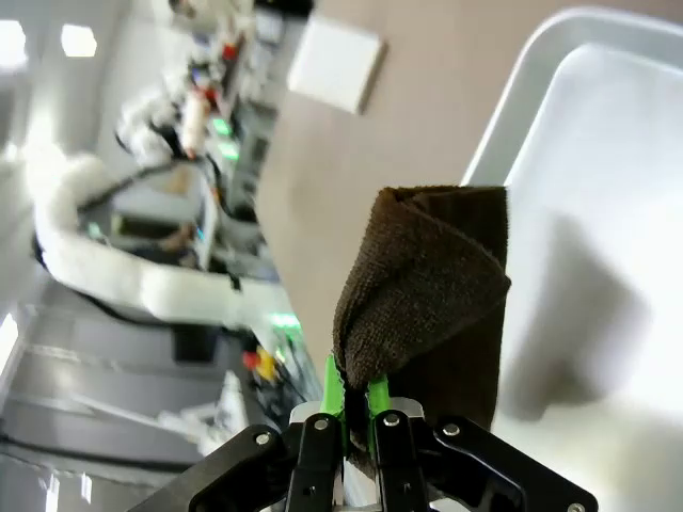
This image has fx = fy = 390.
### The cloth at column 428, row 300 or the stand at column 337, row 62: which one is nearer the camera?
the cloth

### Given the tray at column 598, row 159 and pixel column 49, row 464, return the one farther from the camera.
pixel column 49, row 464

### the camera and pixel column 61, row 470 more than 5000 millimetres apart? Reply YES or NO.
NO

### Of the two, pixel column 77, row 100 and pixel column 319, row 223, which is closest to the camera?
pixel column 319, row 223

